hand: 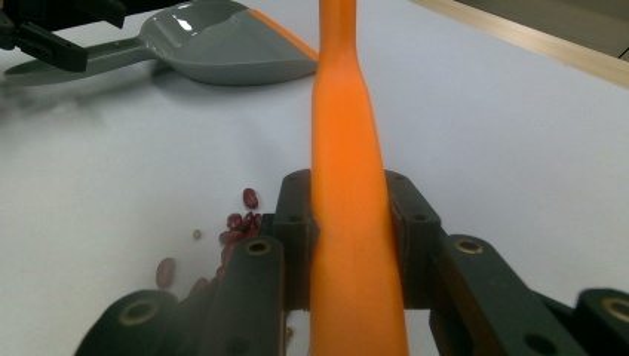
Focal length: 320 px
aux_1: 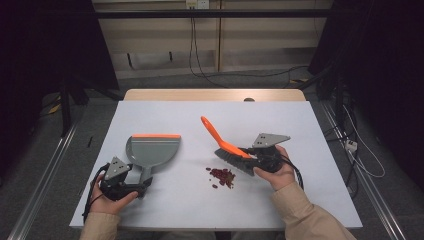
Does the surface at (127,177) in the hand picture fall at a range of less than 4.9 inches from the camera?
nope

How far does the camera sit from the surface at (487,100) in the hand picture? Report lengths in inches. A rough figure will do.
11 inches

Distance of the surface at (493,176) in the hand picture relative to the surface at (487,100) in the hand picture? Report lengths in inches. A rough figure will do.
3 inches

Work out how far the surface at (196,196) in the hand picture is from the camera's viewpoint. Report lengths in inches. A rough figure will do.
8 inches

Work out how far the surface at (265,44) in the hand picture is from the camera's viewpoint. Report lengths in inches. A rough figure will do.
13 inches

